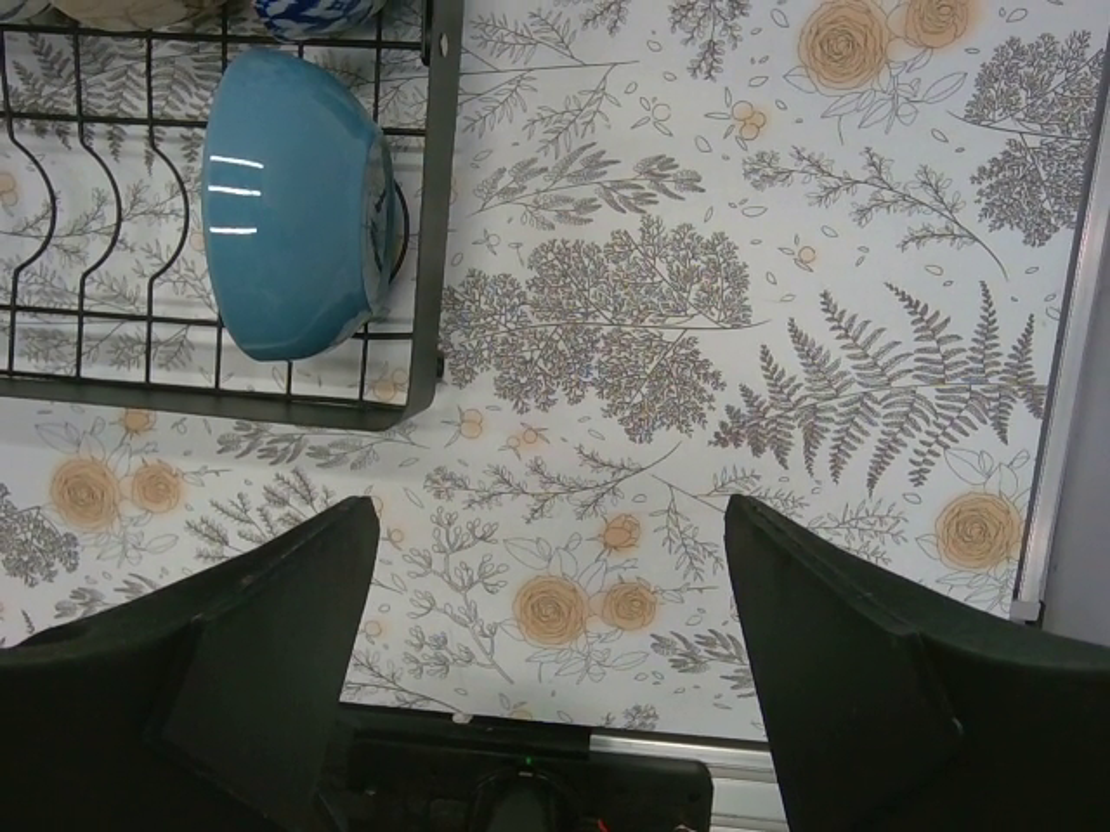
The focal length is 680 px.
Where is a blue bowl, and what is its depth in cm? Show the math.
Position in the image: (299, 200)
Opposite edges: (300, 59), (300, 357)
Span in the image = 357 - 59 = 298 px
Real span: about 10.5 cm
Distance = focal length * real span / span in the image = 680 * 10.5 / 298 = 24.0 cm
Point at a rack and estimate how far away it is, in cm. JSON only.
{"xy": [110, 321], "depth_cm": 35.0}
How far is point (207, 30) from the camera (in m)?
0.317
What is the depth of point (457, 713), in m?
0.370
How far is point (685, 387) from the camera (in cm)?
33.2
